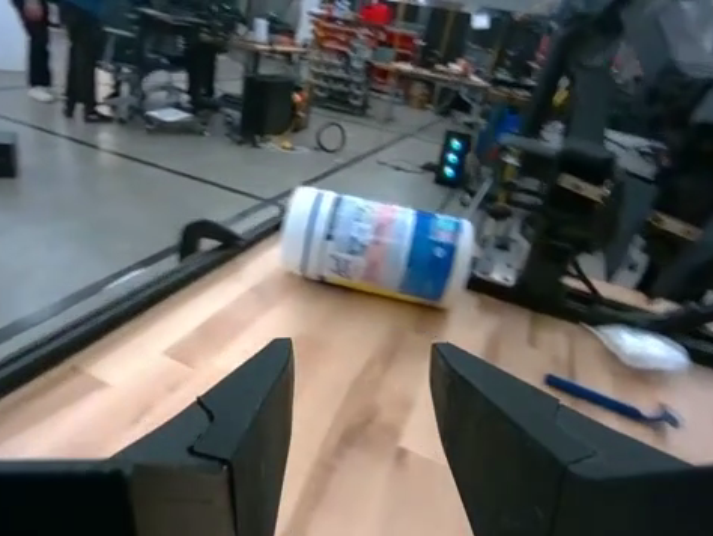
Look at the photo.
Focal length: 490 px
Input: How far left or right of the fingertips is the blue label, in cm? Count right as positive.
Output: 11.8
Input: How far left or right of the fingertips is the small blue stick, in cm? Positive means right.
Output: 23.1
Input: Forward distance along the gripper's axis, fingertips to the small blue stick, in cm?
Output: 31.8
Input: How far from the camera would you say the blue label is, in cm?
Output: 53.6
